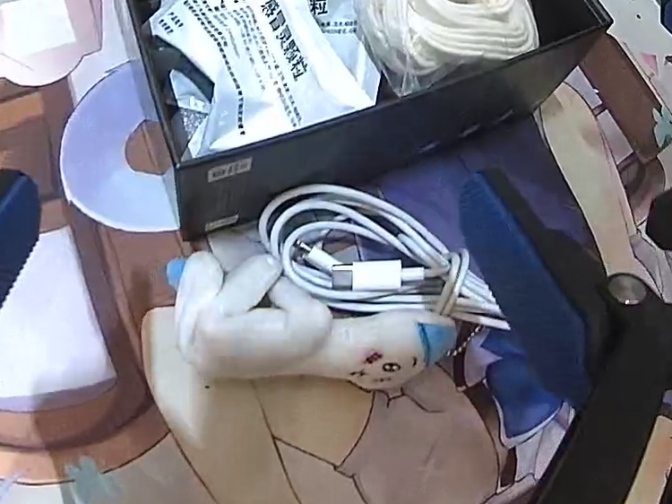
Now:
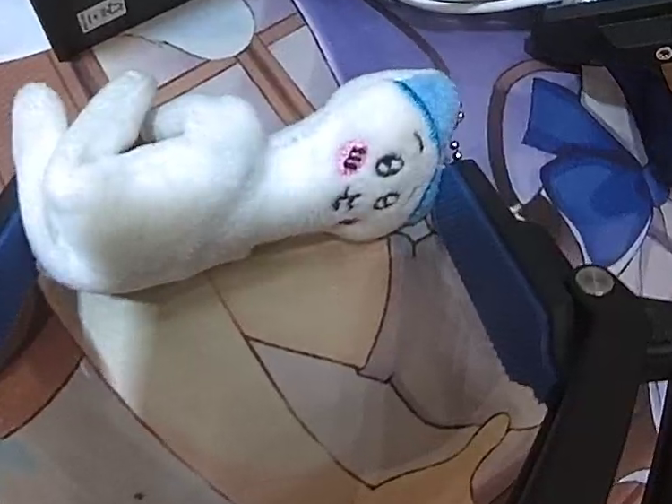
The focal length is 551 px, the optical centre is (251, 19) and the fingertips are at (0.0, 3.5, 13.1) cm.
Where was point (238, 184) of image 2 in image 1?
[311, 346]
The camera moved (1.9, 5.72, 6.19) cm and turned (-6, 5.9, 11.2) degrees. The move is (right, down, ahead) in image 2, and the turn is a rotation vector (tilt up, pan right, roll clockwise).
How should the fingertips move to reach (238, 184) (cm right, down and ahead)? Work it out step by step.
Same point in image 1: (311, 346)
Lens distortion: too large to triangulate
Depth by eye ≈ 9.4 cm
Right of the camera = (x - centre x) · depth / focal length = (238 - 251) · 9.4 / 551 = -0.2 cm
Down from the camera = (y - centre y) · depth / focal length = (184 - 19) · 9.4 / 551 = 2.8 cm
Offset = (right, down, depth) - fingertips = (-0.2, 2.8, 9.4) - (0.0, 3.5, 13.1) = (-0.2, -0.7, -3.7) cm
Between the fingers? maybe
